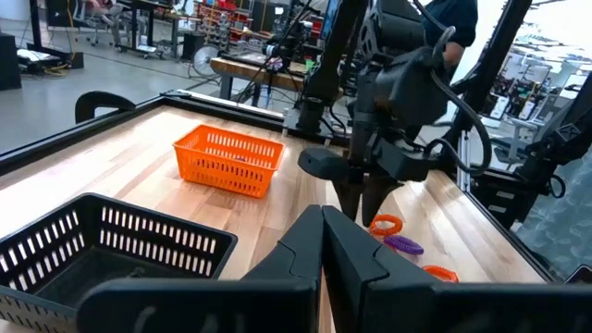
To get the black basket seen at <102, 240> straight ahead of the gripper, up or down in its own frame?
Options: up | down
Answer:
down
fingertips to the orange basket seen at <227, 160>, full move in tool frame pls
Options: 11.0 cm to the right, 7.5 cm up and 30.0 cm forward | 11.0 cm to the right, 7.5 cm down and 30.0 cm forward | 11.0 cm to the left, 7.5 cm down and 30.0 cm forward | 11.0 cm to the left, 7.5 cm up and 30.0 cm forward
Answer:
11.0 cm to the left, 7.5 cm down and 30.0 cm forward
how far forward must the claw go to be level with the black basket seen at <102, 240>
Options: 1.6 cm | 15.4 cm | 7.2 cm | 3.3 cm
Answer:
15.4 cm
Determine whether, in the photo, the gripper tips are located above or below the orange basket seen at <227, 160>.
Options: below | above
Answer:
below
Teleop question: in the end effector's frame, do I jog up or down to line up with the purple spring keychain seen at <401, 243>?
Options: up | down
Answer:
down
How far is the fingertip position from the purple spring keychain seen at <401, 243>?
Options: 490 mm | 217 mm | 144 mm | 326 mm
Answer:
326 mm
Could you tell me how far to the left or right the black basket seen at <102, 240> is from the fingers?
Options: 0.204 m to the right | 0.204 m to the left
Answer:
0.204 m to the left
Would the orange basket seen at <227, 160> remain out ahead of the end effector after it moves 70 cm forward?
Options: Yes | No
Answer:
No
